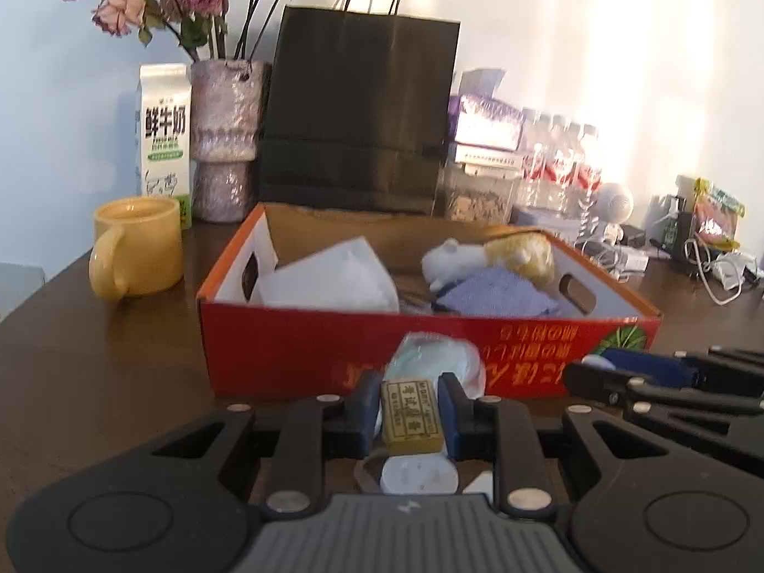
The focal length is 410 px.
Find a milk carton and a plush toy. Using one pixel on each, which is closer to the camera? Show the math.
Milk carton: pixel (165, 89), depth ≈ 43.0 cm
Plush toy: pixel (524, 253), depth ≈ 36.7 cm
Comparison: 36.7 < 43.0
Answer: plush toy
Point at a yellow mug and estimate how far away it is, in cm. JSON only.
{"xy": [138, 248], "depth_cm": 31.7}
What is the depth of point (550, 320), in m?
0.253
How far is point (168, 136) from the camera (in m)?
0.455
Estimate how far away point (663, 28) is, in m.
0.619
